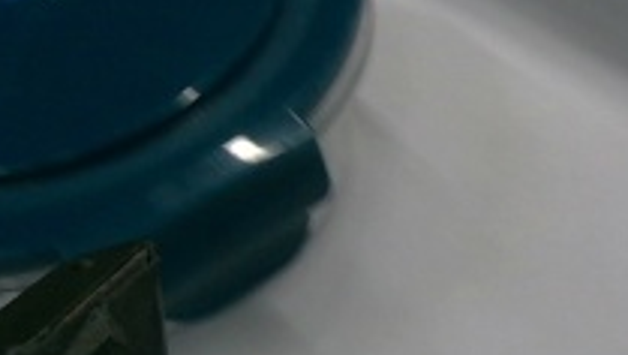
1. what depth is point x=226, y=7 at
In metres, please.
0.158 metres
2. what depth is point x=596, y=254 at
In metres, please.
0.176 metres
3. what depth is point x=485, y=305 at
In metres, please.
0.172 metres
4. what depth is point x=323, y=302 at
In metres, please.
0.182 metres
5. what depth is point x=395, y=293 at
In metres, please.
0.180 metres
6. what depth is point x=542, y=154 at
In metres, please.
0.201 metres
